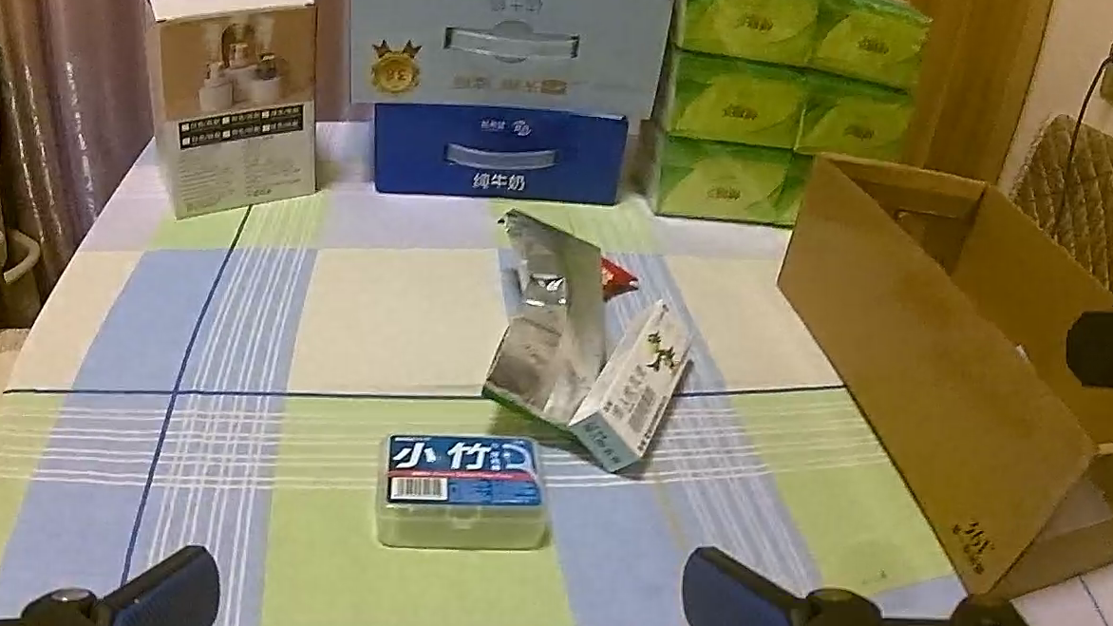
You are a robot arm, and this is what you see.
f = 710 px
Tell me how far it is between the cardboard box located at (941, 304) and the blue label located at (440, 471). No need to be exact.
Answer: 13 inches
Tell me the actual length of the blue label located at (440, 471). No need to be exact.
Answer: 3 inches
